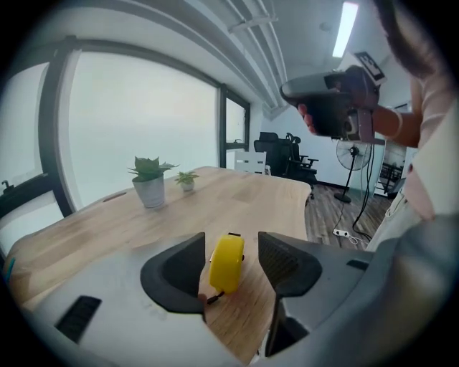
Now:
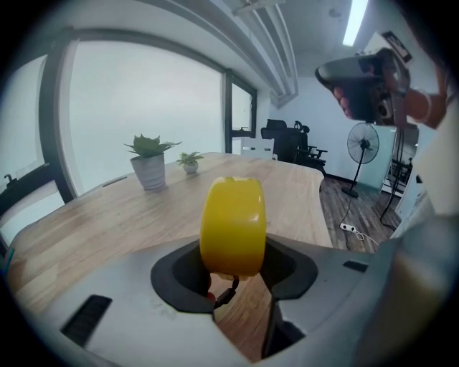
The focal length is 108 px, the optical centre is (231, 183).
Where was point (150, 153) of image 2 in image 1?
[151, 176]
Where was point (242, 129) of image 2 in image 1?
[235, 141]
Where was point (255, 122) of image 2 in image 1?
[248, 135]
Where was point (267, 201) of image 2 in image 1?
[257, 218]
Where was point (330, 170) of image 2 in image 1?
[322, 178]
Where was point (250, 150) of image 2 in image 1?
[244, 162]
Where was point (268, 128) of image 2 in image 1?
[261, 140]
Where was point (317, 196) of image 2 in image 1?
[302, 211]
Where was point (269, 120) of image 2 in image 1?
[261, 133]
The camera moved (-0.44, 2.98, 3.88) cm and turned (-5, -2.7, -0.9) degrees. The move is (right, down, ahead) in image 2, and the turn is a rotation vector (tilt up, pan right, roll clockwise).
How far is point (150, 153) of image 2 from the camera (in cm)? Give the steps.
Same point in image 1: (151, 176)
Lens distortion: too large to triangulate
Depth by eye: about 24.4 cm
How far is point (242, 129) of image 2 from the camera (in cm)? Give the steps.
Same point in image 1: (235, 141)
Lens distortion: small
Without the rotation = (235, 141) rotated by (5, 2.7, 0.9) degrees = (241, 130)
Disparity in x = 241 - 242 = -1 px, too small to triangulate
Depth by eye: about 170.4 cm
